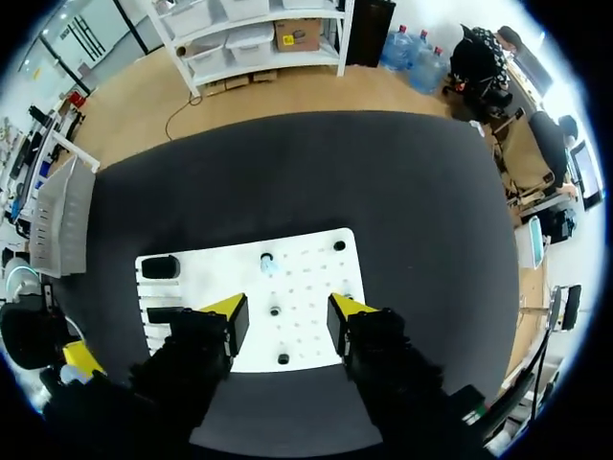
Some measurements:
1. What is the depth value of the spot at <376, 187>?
24 cm
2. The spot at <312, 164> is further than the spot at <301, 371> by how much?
6 cm
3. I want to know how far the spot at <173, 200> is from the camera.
25 cm
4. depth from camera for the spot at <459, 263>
22 cm
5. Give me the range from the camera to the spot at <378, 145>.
26 cm
